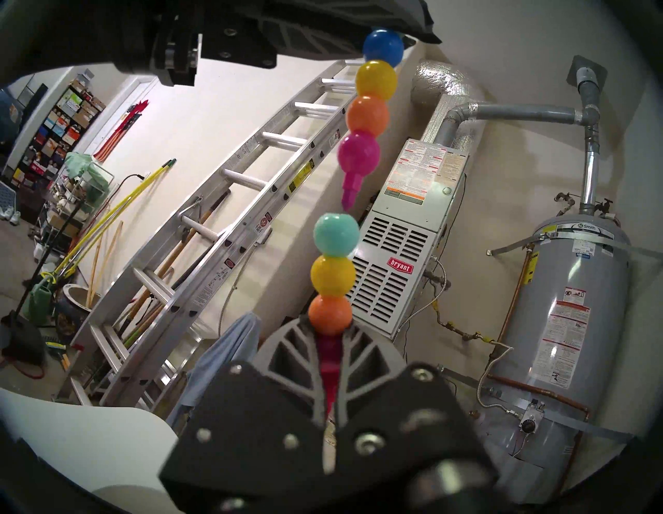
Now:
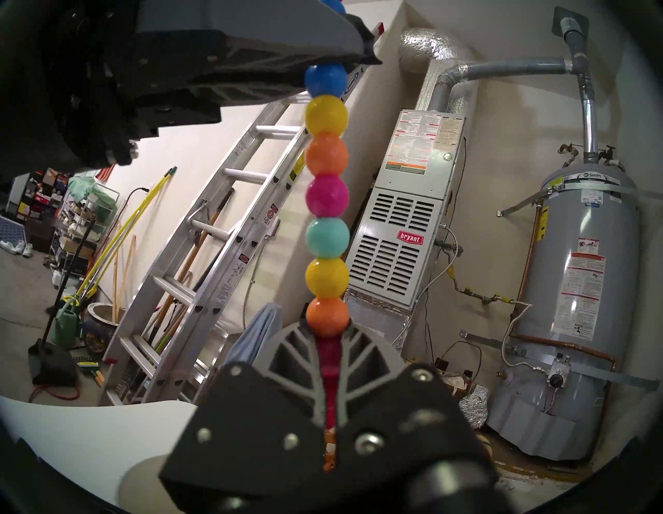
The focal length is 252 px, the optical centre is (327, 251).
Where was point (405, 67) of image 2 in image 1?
[416, 98]
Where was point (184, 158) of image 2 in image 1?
[185, 151]
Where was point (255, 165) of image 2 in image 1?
[255, 171]
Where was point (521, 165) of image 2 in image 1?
[516, 208]
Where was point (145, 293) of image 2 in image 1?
[125, 282]
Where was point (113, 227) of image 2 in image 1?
[101, 209]
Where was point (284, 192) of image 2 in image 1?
[281, 201]
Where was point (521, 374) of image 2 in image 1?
[494, 416]
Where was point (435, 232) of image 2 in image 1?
[425, 263]
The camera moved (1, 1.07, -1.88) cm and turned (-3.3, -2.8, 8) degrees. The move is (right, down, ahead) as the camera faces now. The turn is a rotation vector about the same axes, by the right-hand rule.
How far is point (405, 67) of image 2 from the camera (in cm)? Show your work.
Same point in image 1: (416, 98)
Lens distortion: too large to triangulate
Depth ≈ 185.4 cm
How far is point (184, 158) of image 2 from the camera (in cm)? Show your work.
Same point in image 1: (185, 151)
Lens distortion: too large to triangulate
Depth ≈ 190.6 cm
